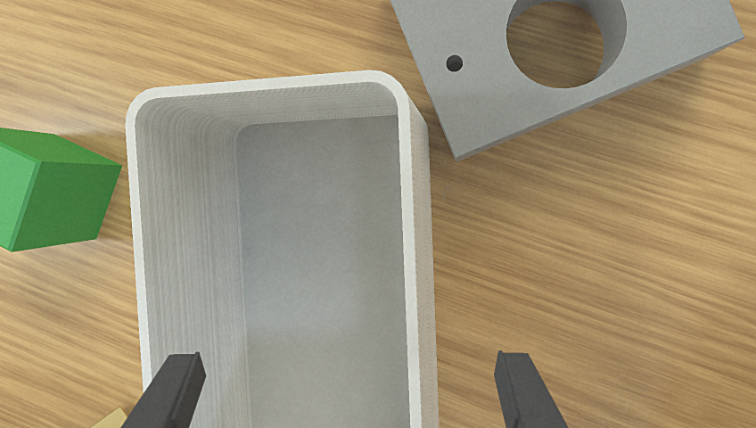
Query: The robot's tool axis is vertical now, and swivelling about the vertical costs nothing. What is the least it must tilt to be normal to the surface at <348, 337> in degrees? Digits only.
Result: 0
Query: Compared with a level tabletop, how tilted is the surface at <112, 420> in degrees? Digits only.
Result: 47
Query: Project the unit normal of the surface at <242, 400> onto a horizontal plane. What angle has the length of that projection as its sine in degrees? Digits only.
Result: 90
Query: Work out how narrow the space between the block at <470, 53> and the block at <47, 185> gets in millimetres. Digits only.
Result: 132
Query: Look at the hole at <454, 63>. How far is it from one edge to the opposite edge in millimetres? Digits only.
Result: 6
